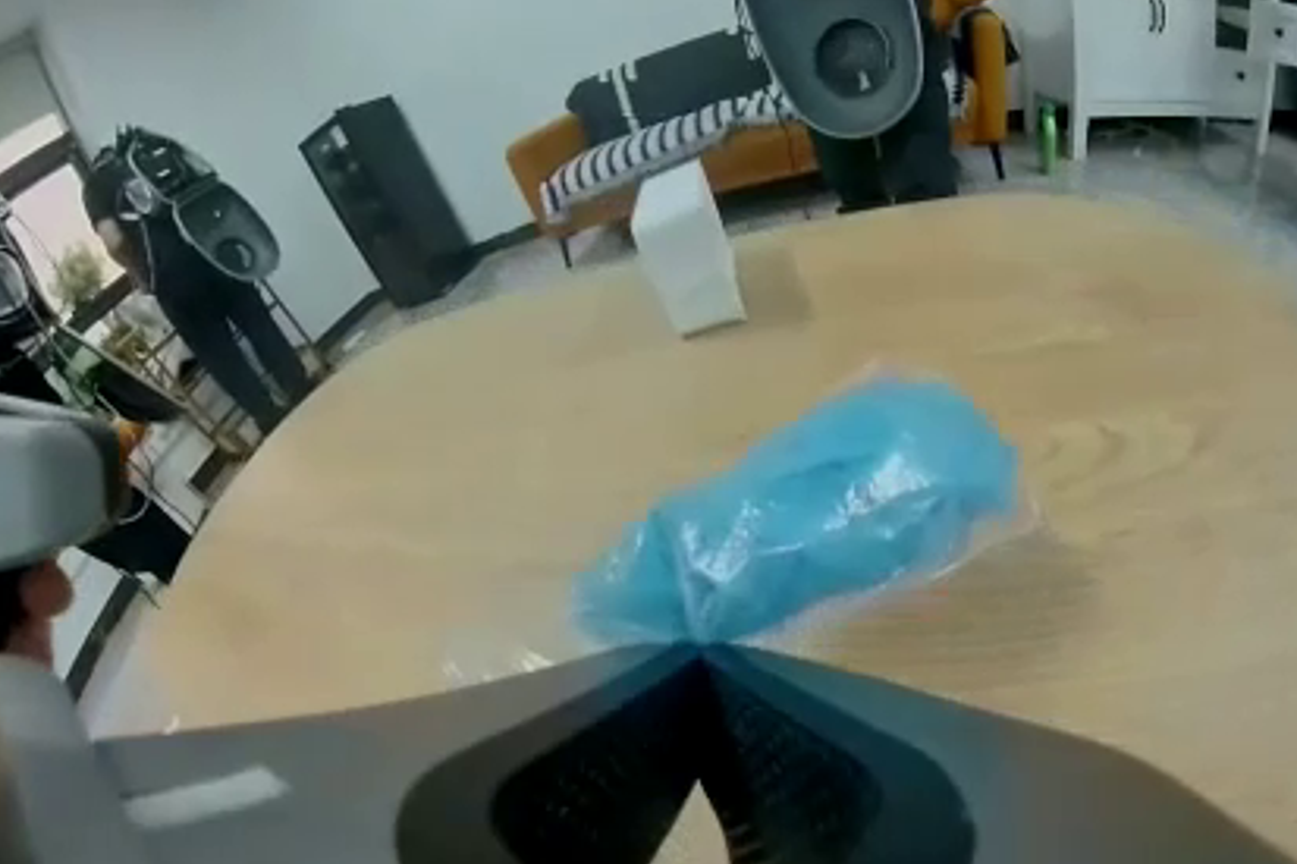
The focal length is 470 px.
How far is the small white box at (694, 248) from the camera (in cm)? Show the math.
Physical size ≈ 5.4 cm
Endpoints: (645, 266), (728, 236)
Apparent size = √((728 − 645)² + (266 − 236)²) = 88 px
Depth = focal length × physical size / apparent size = 470 × 5.4 / 88 = 28.8 cm
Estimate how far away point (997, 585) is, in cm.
14.7
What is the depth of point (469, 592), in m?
0.220
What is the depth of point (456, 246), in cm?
238.8
